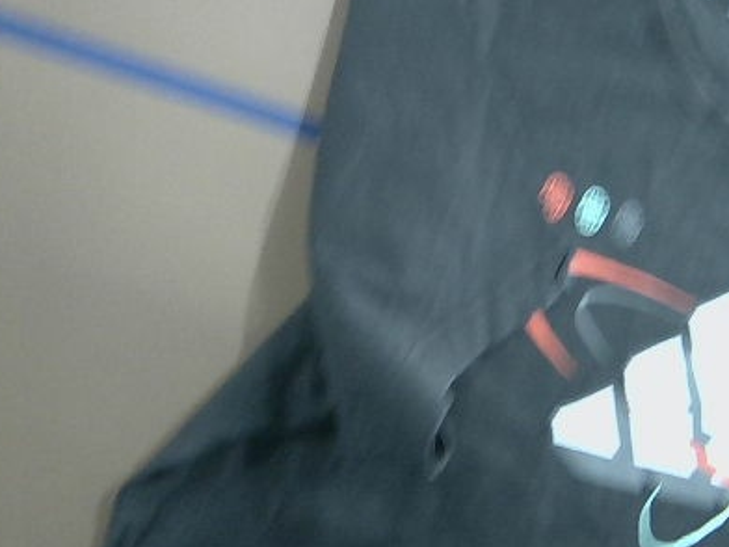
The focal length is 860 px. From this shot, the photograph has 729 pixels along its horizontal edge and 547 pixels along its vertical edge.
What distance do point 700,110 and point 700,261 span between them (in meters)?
0.082

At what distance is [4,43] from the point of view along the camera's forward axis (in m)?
0.340

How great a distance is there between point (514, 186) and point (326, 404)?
14.0 cm

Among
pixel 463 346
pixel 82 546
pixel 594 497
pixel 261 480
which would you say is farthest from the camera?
pixel 594 497

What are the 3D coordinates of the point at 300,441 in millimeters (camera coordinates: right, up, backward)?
(-27, -71, -363)

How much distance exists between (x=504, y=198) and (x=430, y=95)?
59mm

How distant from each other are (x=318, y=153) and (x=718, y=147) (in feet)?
0.764

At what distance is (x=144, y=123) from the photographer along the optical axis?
0.357 m

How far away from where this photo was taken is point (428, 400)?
1.204ft

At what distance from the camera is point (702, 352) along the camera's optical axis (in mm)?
456

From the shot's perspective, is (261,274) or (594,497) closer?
(261,274)

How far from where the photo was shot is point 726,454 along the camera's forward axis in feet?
1.499

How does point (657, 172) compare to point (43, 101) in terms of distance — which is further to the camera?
point (657, 172)

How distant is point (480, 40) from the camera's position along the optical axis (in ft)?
1.361

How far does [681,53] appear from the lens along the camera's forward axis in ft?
1.514

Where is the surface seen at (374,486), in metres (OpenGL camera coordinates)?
(0.004, -0.092, -0.373)

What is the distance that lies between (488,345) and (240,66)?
0.544ft

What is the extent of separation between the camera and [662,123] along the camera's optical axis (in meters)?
0.454

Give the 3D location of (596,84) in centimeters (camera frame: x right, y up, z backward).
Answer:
(11.9, 9.7, -44.0)

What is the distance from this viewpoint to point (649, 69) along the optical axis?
17.77 inches

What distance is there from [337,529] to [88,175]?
17.7 centimetres

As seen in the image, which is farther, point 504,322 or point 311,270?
point 504,322

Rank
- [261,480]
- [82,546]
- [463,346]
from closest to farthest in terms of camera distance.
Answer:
[82,546], [261,480], [463,346]
